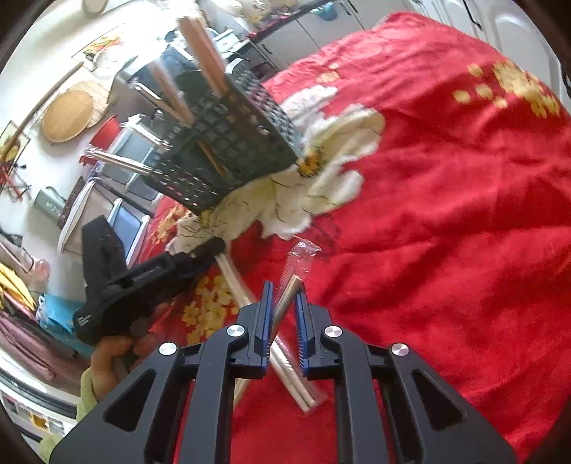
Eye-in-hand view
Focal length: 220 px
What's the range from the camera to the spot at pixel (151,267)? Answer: 152 mm
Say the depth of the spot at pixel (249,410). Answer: 116 mm
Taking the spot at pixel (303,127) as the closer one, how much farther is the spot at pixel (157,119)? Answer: 598 mm
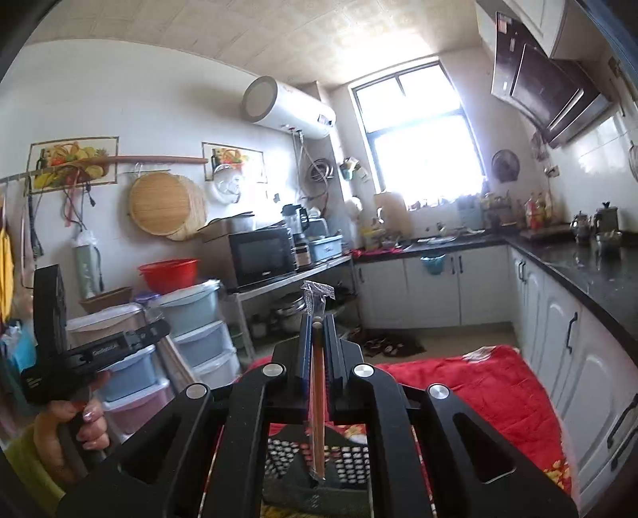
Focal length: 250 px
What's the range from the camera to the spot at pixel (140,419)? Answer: 625 mm
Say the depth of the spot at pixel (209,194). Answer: 1413 mm
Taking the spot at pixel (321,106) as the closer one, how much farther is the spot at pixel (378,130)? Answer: 406 mm
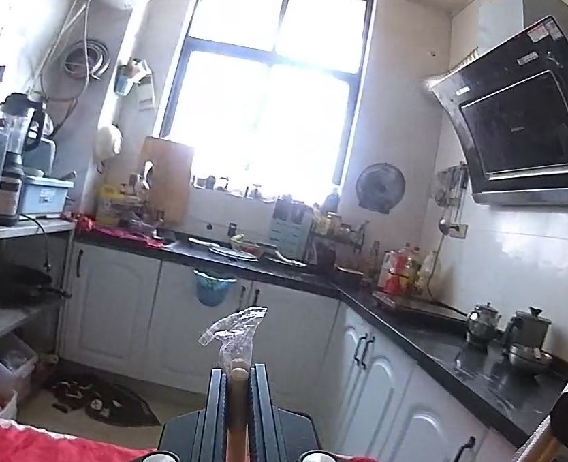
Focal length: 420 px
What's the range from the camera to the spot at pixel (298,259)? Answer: 2342 mm
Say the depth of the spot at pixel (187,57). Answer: 2425 mm
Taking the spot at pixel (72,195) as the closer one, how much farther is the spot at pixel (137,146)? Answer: 342 mm
